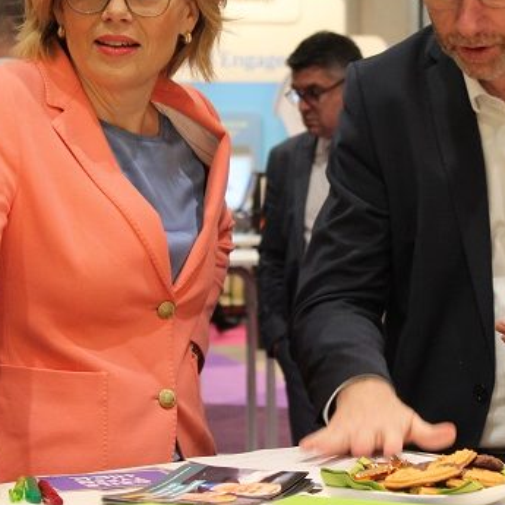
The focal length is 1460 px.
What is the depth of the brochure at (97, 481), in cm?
190.1
